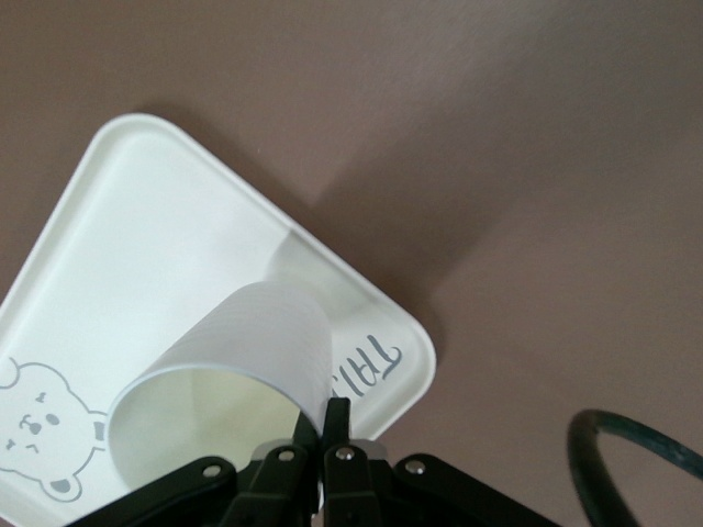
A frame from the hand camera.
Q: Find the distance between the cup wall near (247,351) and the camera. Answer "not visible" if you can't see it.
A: 5.3 inches.
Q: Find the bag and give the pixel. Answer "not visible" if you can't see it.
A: not visible
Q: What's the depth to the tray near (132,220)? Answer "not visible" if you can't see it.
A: 9.2 inches.
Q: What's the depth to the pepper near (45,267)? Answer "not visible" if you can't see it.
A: not visible
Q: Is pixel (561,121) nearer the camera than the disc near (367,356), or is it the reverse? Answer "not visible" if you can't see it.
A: not visible
